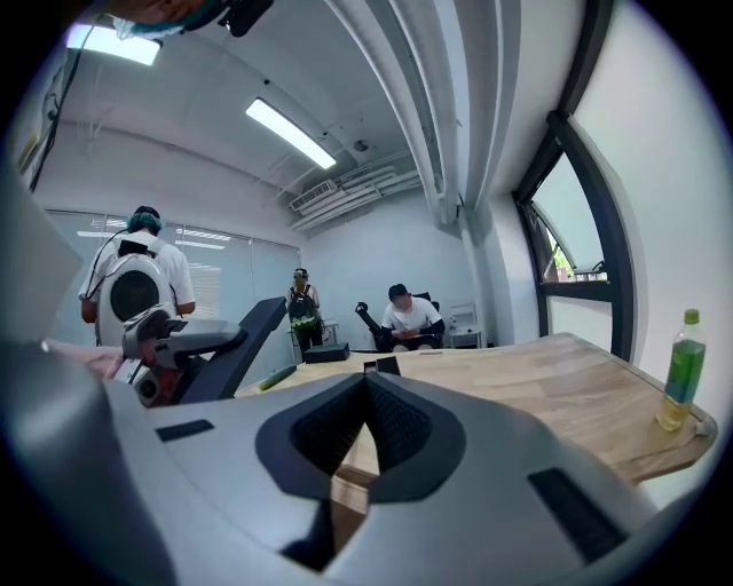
Now determine: the spot at (x=340, y=268) or the spot at (x=218, y=240), which is farther from the camera? -> Of the spot at (x=340, y=268) and the spot at (x=218, y=240), the one sitting further away is the spot at (x=340, y=268).
What depth does the camera see the spot at (x=322, y=288) at? -> The depth of the spot at (x=322, y=288) is 3.48 m.
The spot at (x=465, y=333) and the spot at (x=282, y=355): how much farther off is the second one? -> The camera's distance to the spot at (x=282, y=355) is greater than its distance to the spot at (x=465, y=333) by 0.90 m.
Hey, which is nearer the camera, the spot at (x=485, y=160) or the spot at (x=273, y=264)? -> Of the spot at (x=485, y=160) and the spot at (x=273, y=264), the lower depth value goes to the spot at (x=485, y=160).
